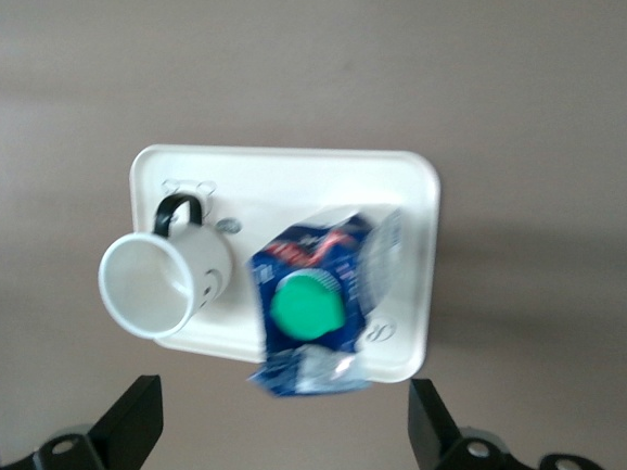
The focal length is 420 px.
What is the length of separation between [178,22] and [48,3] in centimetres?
15.2

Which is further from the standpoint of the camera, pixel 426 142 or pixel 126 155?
pixel 126 155

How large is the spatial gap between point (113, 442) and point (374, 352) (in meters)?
0.325

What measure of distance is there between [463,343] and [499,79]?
0.234 m

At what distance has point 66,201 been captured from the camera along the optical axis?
0.476 metres

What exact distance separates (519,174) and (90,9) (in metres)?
0.439

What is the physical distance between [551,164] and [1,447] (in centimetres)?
77.7

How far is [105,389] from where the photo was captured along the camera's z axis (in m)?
0.521

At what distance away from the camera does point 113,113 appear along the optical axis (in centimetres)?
43.7

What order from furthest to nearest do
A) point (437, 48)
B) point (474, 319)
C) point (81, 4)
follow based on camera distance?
point (81, 4) → point (474, 319) → point (437, 48)

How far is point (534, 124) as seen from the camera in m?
0.337

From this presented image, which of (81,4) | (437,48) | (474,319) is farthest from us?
(81,4)

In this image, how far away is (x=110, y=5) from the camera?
41.4cm

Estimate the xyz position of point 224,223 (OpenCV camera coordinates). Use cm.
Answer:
(-9.0, -1.2, 42.6)

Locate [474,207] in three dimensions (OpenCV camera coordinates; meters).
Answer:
(0.140, -0.024, 0.363)

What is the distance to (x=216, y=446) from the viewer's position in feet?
1.619

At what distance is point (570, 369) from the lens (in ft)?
1.211

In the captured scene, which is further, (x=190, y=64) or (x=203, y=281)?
(x=190, y=64)

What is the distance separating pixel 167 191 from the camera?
0.436 meters

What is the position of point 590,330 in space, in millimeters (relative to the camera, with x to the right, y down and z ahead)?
(240, 83, 358)

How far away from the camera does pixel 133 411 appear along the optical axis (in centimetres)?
12.7

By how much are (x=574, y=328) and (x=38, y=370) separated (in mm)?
622

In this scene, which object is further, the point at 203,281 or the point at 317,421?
the point at 317,421
